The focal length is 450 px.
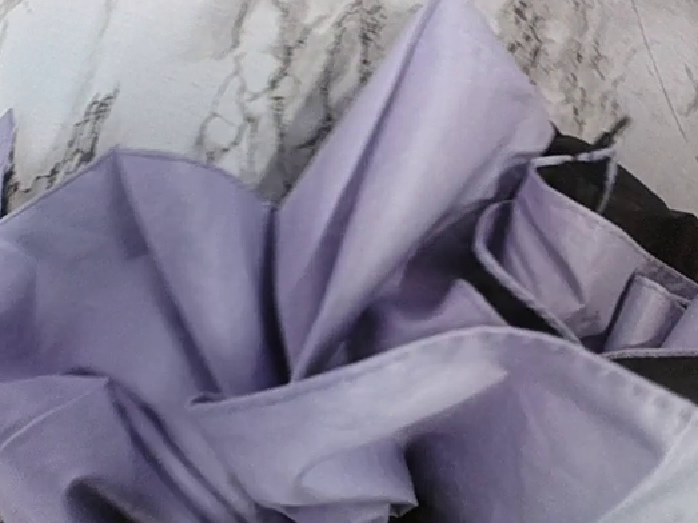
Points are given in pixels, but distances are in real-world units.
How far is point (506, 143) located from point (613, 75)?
2.03 inches

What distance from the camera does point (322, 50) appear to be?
0.129m

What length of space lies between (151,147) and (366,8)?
0.082 metres

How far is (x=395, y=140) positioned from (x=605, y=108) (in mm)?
71

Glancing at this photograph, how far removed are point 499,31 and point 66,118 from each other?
0.510 feet

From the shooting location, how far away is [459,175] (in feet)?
0.331

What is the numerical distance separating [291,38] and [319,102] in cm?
2.6

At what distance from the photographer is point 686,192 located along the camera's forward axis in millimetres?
110

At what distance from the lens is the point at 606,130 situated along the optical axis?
11.5cm

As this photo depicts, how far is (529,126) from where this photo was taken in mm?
111

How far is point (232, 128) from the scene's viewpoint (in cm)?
13.1

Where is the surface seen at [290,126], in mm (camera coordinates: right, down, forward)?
(-18, -40, 128)

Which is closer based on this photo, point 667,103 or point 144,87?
point 667,103

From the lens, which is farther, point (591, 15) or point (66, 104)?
point (66, 104)

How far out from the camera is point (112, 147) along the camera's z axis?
13.7 cm

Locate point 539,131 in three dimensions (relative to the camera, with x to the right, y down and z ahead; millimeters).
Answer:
(52, -36, 112)

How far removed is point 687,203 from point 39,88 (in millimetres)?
239

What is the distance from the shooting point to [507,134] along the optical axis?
0.107m

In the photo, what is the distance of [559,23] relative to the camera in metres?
0.119

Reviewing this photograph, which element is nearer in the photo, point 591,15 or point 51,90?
point 591,15

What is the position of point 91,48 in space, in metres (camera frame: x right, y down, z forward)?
(-0.101, -0.082, 0.143)
